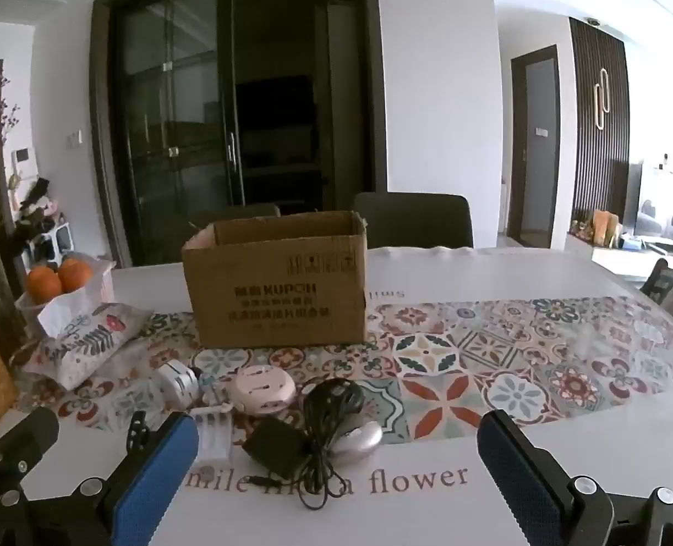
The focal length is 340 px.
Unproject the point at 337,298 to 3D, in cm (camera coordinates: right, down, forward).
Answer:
(0.1, 3.1, 41.4)

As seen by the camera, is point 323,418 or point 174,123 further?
point 174,123

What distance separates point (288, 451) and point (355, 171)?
5.493ft

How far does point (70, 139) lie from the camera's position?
4.635ft

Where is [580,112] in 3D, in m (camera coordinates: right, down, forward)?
(1.934, -1.378, 1.990)

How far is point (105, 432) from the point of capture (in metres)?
0.293

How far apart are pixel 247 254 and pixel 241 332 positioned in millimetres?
109

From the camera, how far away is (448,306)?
0.538 meters

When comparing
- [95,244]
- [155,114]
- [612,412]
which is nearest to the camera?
[612,412]

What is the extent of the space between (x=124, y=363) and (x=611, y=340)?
0.761 m

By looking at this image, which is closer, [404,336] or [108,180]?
[404,336]

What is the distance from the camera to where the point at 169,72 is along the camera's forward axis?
56.40 inches

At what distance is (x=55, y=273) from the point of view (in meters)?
0.510

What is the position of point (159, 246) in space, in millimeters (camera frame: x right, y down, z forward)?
(-1036, -184, 1803)

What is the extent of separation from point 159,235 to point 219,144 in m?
0.636

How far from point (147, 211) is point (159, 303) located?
4.587ft

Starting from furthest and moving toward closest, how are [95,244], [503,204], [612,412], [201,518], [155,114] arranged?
[503,204] → [95,244] → [155,114] → [612,412] → [201,518]

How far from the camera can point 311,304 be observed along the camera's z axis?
0.415 m

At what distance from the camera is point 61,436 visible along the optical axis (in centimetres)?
27.5

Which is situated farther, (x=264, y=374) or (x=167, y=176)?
(x=167, y=176)

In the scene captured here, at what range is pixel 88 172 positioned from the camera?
150.1 cm

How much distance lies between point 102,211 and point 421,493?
2037 mm

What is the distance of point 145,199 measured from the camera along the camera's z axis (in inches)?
66.76
